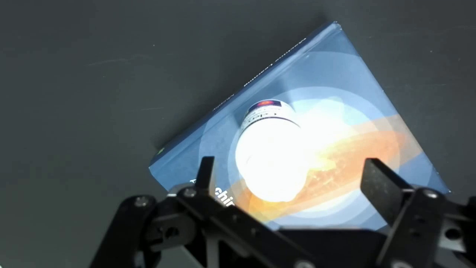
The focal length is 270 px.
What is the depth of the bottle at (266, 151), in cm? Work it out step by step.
True size ≈ 4.9 cm
Edges: (235, 156), (303, 146)
Apparent size = sqrt((303 - 235)^2 + (156 - 146)^2) = 69 px
Depth = focal length * true size / apparent size = 270 * 4.9 / 69 = 19.2 cm
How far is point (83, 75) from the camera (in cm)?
31.1
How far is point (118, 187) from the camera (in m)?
0.36
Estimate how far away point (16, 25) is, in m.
0.30
